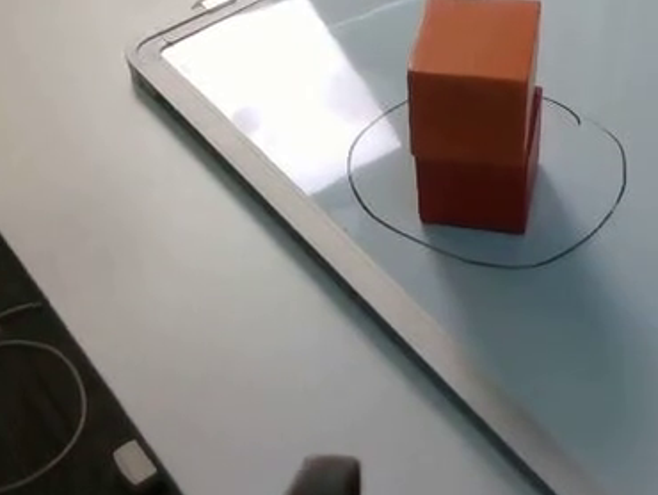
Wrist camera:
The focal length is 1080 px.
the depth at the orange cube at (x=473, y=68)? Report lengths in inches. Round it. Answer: 17 inches
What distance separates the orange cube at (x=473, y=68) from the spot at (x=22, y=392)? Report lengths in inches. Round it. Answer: 48 inches
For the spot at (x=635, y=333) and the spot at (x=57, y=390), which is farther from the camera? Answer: The spot at (x=57, y=390)
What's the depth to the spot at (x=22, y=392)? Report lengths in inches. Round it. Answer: 59 inches
